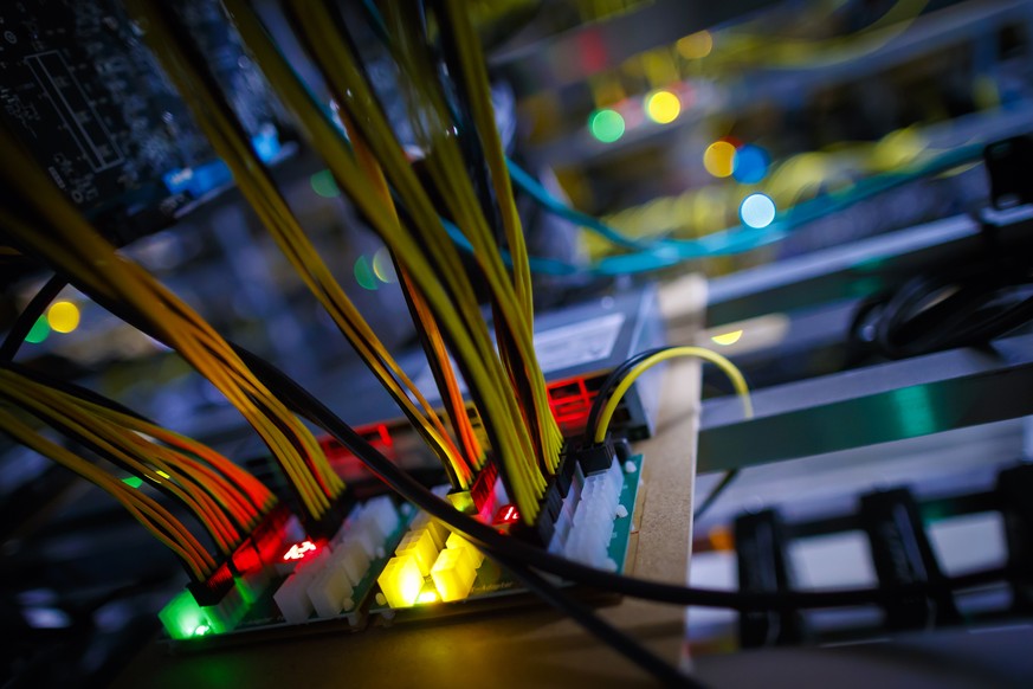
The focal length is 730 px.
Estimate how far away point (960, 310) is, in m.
0.292
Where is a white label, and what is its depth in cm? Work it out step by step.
Position in the image: (557, 347)
Edge pixels: (418, 387), (624, 321)
Apparent size = √((624 − 418)² + (387 − 321)²) = 216 px
Actual size ≈ 9.3 cm
Distance = focal length × actual size ÷ apparent size = 730 × 9.3 ÷ 216 = 31.4 cm
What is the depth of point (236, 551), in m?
0.255
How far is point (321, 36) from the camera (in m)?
0.170
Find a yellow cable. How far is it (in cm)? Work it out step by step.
Position in the image: (666, 356)
Edge pixels: (606, 401), (737, 368)
Apparent size = √((737 − 606)² + (401 − 368)²) = 135 px
Actual size ≈ 5.3 cm
Distance = focal length × actual size ÷ apparent size = 730 × 5.3 ÷ 135 = 28.7 cm
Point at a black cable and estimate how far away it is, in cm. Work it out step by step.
Position in the image: (548, 559)
Edge pixels: (234, 346), (998, 577)
Apparent size = √((998 − 234)² + (577 − 346)²) = 798 px
Actual size ≈ 22.7 cm
Distance = focal length × actual size ÷ apparent size = 730 × 22.7 ÷ 798 = 20.8 cm
